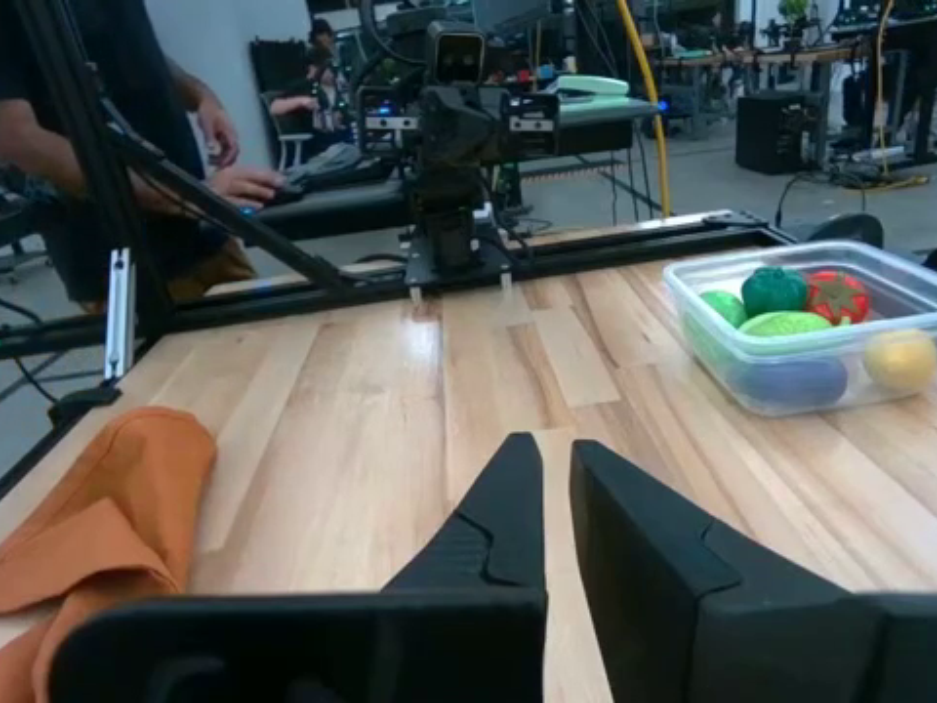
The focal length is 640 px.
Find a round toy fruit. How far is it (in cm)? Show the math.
Position in the image: (774, 289)
Edges: (742, 295), (807, 285)
Span in pixels = √((807 - 742)² + (295 - 285)²) = 66 px
True span ≈ 4.8 cm
Depth = focal length · true span / span in pixels = 640 · 4.8 / 66 = 46.5 cm
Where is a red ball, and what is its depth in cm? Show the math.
Position in the image: (838, 301)
Edges: (809, 297), (869, 297)
Span in pixels = 869 - 809 = 60 px
True span ≈ 4.7 cm
Depth = focal length · true span / span in pixels = 640 · 4.7 / 60 = 50.1 cm
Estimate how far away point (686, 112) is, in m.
5.277
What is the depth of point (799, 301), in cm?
48.6
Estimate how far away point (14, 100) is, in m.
0.735
